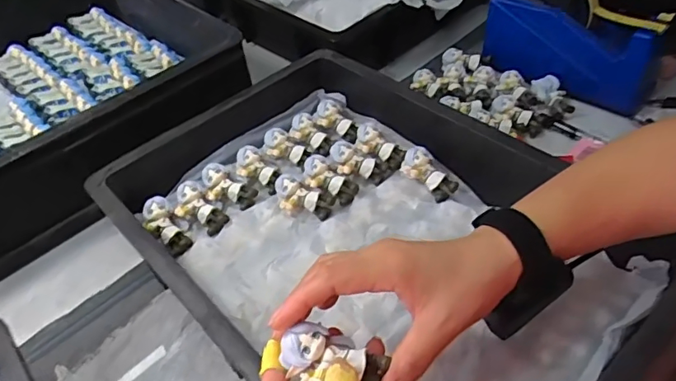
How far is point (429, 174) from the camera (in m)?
0.533
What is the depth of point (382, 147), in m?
0.566
